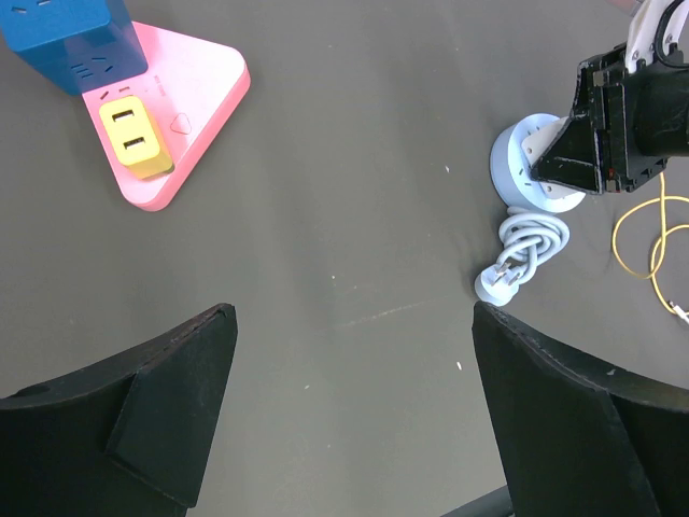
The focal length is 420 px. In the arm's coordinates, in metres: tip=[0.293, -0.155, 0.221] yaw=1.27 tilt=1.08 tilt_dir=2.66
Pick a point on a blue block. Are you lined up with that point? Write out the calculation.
Blue block: pixel (80, 42)
Spot straight below the gripper: (278, 325)
Offset right in the image ≈ -0.133 m
Offset up in the image ≈ 0.163 m
Image right, in the arm's axes = (cos(yaw), sin(yaw)) = (cos(1.27), sin(1.27)) = (0.296, 0.955)
Image up, in the arm's axes = (-sin(yaw), cos(yaw)) = (-0.955, 0.296)
Move = offset right · image right + offset up · image up = -0.133 · (0.296, 0.955) + 0.163 · (-0.955, 0.296) = (-0.195, -0.079) m
Goal = tip + move = (0.293, -0.155) + (-0.195, -0.079) = (0.098, -0.234) m
Distance to move = √((-0.195)² + (-0.079)²) = 0.210 m
Lined up (within 0.02 m)? 0.210 ≥ 0.02, so no
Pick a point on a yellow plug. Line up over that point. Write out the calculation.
Yellow plug: pixel (135, 135)
Spot straight below the gripper: (278, 325)
Offset right in the image ≈ -0.100 m
Offset up in the image ≈ 0.111 m
Image right, in the arm's axes = (cos(yaw), sin(yaw)) = (cos(1.27), sin(1.27)) = (0.296, 0.955)
Image up, in the arm's axes = (-sin(yaw), cos(yaw)) = (-0.955, 0.296)
Move = offset right · image right + offset up · image up = -0.100 · (0.296, 0.955) + 0.111 · (-0.955, 0.296) = (-0.136, -0.063) m
Goal = tip + move = (0.293, -0.155) + (-0.136, -0.063) = (0.157, -0.218) m
Distance to move = √((-0.136)² + (-0.063)²) = 0.150 m
Already lined up (within 0.02 m)? 0.150 ≥ 0.02, so no
